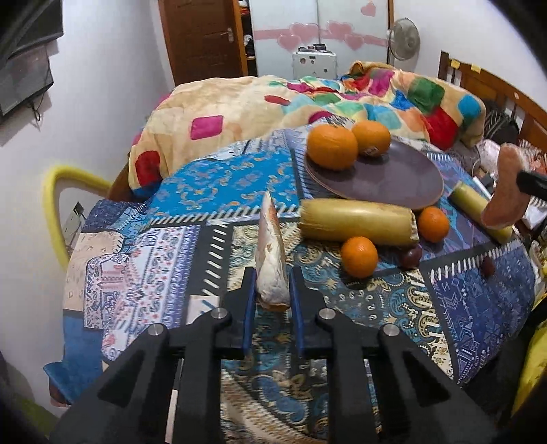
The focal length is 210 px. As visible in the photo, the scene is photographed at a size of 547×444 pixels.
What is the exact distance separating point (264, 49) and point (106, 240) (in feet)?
6.551

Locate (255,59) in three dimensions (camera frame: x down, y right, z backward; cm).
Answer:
(-151.3, -17.6, -155.2)

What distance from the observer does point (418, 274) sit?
15.5 cm

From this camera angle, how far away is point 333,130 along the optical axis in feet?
0.760

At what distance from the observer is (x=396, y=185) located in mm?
235

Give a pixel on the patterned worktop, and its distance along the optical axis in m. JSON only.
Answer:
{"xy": [154, 256], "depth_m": 0.199}

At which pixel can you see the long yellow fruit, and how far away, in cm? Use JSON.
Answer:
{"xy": [357, 222], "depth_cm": 16.6}

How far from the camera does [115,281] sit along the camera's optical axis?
249mm

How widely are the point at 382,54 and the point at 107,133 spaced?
256.5 cm

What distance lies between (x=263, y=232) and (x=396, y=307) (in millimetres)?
123

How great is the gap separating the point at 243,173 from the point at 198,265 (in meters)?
0.145

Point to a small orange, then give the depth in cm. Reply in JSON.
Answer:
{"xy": [359, 256], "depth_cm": 15.0}

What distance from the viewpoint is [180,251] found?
0.664 feet

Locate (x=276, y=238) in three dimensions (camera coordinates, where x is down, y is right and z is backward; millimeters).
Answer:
(11, 1, -126)

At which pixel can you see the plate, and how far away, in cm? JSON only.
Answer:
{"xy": [393, 178], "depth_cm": 24.6}

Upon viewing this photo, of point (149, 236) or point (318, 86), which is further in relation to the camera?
point (318, 86)

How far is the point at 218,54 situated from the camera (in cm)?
183.3

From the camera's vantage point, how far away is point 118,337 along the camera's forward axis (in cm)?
13.3

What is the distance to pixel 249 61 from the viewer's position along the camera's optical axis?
5.136ft

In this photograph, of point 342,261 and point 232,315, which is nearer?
point 232,315

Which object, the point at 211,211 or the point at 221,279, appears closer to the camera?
the point at 221,279
